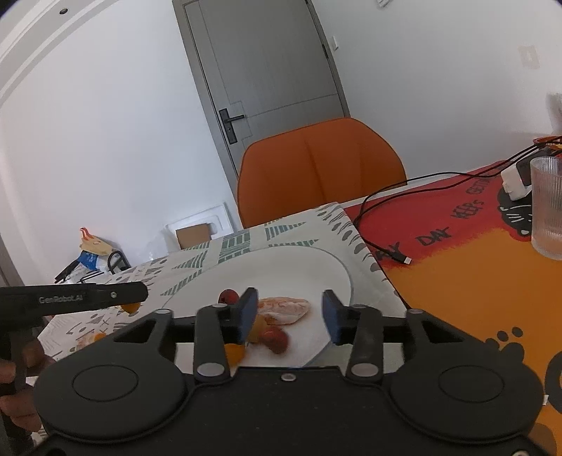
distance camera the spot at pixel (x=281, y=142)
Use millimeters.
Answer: It's about 739 mm away.
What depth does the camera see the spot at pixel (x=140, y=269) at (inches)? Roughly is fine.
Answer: It's 19 in away.
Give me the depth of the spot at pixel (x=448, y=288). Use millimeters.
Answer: 217 mm from the camera.
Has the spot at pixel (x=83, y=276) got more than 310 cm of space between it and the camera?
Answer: no
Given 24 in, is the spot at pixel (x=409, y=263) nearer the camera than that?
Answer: yes
